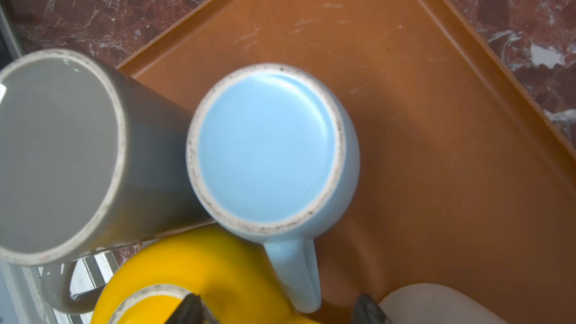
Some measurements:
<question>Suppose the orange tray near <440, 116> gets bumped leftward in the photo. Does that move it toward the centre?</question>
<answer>yes</answer>
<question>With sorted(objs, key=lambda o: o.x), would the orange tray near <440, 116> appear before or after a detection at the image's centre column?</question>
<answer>after</answer>
